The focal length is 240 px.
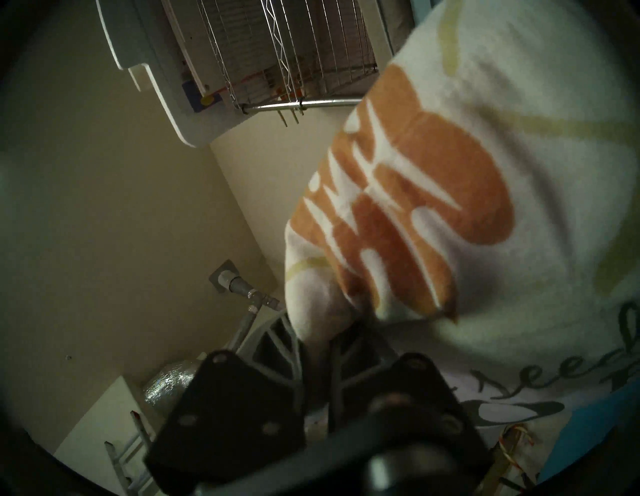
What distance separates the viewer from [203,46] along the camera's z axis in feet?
1.87

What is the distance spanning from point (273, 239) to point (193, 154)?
992 mm

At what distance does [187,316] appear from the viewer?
2.16 m

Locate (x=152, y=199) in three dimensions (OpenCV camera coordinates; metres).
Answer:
(-1.205, -0.342, 1.648)

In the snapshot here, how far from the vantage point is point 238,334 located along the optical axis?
189.2 cm

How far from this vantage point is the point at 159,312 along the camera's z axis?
1.92 meters

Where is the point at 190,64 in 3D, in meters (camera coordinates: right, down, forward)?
(-0.346, -0.492, 0.569)

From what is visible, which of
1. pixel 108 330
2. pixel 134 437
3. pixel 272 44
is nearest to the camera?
pixel 272 44

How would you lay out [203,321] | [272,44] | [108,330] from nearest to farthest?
[272,44], [108,330], [203,321]

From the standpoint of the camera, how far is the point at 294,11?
2.293 feet

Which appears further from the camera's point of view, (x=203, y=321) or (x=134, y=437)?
(x=203, y=321)

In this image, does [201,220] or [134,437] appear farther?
[201,220]

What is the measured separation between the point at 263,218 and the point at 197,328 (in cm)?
128.0

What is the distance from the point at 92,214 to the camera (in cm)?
134.4

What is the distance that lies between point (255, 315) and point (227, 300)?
653 millimetres

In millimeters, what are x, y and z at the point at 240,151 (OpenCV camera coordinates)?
(-567, -697, 1725)

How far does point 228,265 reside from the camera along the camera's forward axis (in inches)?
93.37

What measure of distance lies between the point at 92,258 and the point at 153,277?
1.601 ft

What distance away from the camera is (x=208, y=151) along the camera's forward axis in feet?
6.19

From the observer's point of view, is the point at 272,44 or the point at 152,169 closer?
the point at 272,44

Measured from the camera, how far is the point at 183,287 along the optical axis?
2046 mm

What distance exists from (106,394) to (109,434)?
371 millimetres

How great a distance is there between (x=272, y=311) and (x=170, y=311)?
3.420 ft
